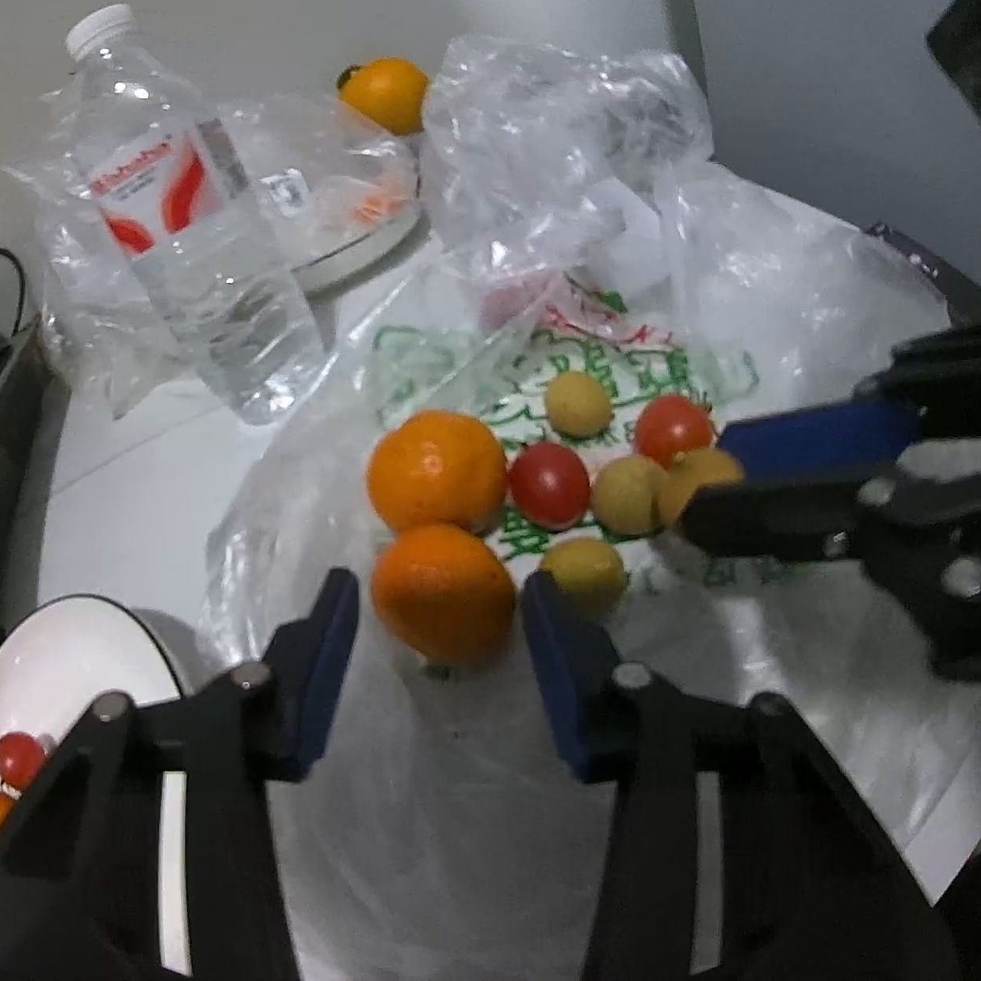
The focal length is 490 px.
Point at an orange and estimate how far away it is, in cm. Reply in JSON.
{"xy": [442, 593], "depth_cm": 11.6}
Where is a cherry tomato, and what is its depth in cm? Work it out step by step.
Pixel: (548, 482)
Opposite edges: (508, 472), (589, 498)
Size in the image = √((589 - 508)² + (498 - 472)²) = 85 px
Physical size ≈ 2.7 cm
Distance = focal length · physical size / size in the image = 490 · 2.7 / 85 = 15.6 cm
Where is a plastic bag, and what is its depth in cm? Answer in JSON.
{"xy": [521, 124], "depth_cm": 17.0}
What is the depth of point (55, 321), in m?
0.241
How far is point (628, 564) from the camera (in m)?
0.143
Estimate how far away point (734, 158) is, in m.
0.414
